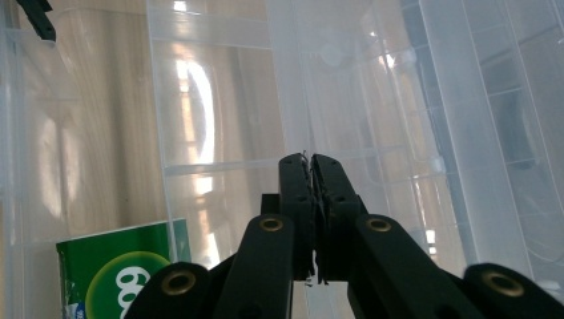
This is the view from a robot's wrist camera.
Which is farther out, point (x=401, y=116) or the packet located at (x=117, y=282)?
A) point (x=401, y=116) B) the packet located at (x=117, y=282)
A
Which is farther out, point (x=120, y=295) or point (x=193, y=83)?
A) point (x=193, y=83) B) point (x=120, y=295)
A
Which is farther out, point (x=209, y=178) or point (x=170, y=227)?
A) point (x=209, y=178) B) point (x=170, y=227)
A
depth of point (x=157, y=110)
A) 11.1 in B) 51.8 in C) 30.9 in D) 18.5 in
A
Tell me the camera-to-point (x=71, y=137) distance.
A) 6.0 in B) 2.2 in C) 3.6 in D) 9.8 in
D
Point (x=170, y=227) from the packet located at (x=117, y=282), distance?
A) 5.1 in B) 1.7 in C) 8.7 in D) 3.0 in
B
